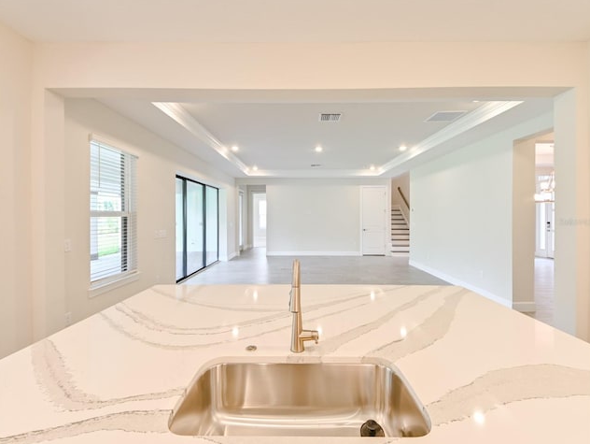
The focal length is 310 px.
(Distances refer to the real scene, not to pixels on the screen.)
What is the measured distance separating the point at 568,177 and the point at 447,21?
1.63m

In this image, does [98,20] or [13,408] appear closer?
[13,408]

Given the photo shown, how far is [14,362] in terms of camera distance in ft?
3.07

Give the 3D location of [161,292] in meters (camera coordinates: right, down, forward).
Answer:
(-0.77, 0.40, 1.78)

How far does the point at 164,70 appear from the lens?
2.51 m

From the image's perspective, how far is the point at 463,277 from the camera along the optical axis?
5.45 meters

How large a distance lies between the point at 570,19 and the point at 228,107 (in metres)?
3.31

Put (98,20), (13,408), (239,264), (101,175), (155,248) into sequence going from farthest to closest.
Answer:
(239,264) > (155,248) > (101,175) > (98,20) > (13,408)

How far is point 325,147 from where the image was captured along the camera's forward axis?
6.24 metres

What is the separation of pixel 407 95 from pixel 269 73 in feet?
3.88

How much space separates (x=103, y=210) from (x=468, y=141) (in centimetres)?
533

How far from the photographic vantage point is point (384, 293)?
1747mm

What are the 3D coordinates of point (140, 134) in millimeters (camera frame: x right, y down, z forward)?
(-2060, -1171, 4108)

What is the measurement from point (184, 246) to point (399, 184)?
30.3 feet

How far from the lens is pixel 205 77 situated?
2508 millimetres

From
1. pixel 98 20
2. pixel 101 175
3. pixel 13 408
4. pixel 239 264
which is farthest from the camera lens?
pixel 239 264

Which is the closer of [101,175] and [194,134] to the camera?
[101,175]

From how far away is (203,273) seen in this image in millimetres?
6850

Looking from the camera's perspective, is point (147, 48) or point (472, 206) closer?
point (147, 48)

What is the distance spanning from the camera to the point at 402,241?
10176mm

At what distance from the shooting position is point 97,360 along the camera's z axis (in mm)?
955

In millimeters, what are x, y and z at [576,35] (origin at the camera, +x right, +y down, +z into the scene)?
(2172, -1441, 2366)

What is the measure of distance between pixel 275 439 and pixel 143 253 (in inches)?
162
